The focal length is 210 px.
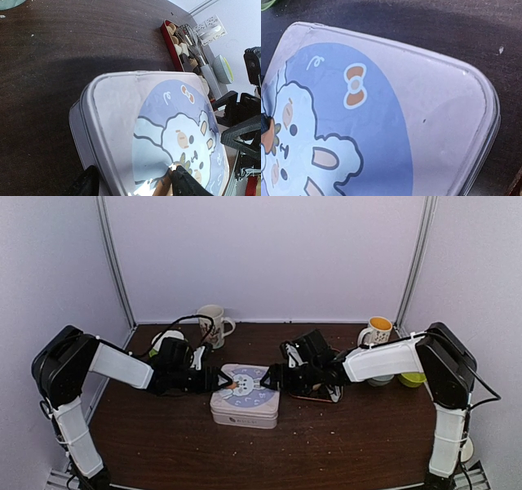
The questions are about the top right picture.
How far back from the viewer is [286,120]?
13.4 cm

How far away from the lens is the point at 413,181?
0.076 meters

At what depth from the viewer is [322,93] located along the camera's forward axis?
11.9 cm

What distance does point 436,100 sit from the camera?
0.078 meters

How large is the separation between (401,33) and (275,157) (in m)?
0.140

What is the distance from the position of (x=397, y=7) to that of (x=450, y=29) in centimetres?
5.7

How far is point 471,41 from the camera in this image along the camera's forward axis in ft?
0.467

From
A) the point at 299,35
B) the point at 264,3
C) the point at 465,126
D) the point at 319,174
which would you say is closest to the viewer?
the point at 465,126

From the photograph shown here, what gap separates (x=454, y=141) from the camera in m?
0.073

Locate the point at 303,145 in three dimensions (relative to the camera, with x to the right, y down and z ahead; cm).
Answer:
(-5.3, 2.9, 11.9)

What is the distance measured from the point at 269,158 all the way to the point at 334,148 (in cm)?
7.8

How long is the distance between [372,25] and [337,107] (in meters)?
0.114

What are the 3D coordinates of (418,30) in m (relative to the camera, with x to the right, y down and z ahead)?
(0.022, -0.054, 0.166)

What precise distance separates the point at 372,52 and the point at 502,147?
0.098 meters

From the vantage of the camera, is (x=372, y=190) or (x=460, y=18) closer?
(x=372, y=190)

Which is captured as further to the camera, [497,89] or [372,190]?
[497,89]

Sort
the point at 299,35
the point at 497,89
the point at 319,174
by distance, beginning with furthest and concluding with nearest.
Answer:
1. the point at 299,35
2. the point at 497,89
3. the point at 319,174

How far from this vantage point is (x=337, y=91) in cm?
11.1

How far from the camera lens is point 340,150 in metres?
0.098

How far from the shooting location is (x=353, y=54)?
11.0 centimetres

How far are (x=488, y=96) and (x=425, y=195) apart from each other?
42 mm

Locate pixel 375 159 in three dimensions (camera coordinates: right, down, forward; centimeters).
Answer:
(-0.7, 2.5, 8.6)

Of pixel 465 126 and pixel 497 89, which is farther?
pixel 497 89
